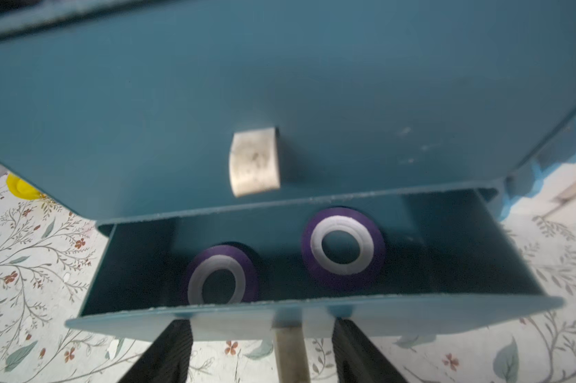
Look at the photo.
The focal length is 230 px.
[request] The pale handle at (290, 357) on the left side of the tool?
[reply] no
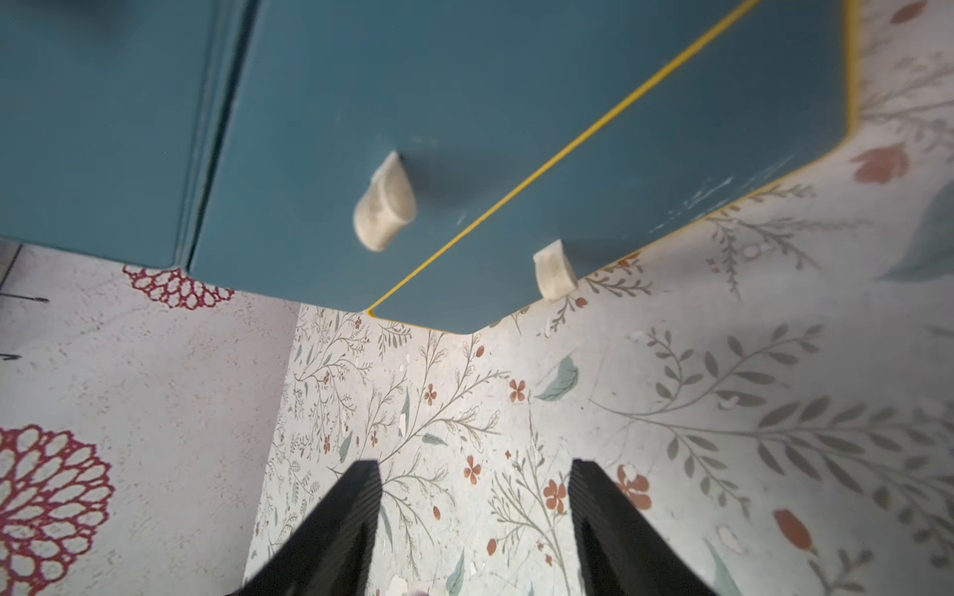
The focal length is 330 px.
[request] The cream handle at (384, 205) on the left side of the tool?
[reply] yes
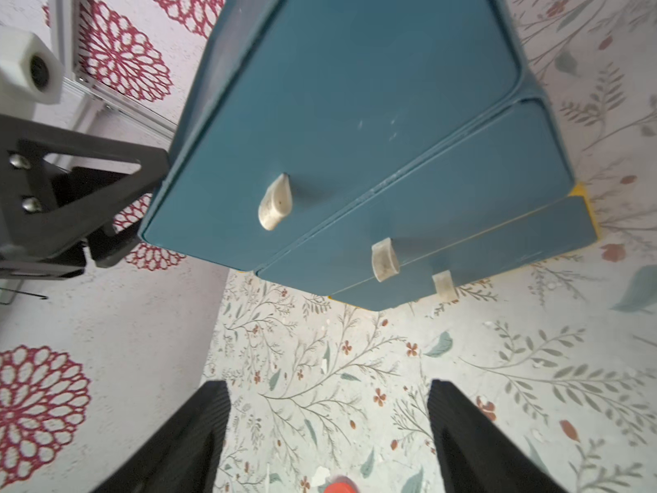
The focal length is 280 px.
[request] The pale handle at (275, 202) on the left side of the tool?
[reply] yes
